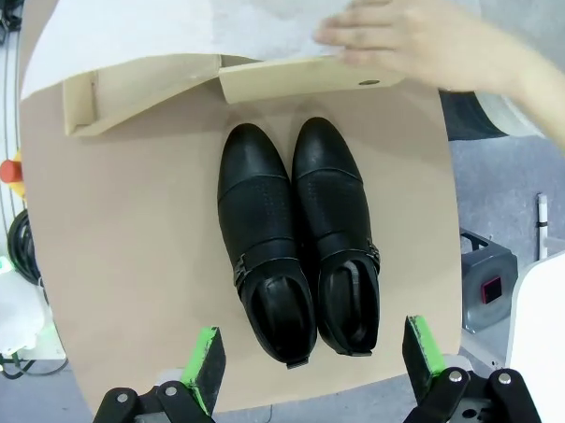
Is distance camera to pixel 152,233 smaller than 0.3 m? No.
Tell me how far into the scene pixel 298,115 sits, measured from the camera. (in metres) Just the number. 0.390
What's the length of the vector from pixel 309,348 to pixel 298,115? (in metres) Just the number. 0.258
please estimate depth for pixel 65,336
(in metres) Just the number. 0.397
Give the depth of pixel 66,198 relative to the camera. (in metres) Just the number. 0.390
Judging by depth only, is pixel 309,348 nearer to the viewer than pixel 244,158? Yes.
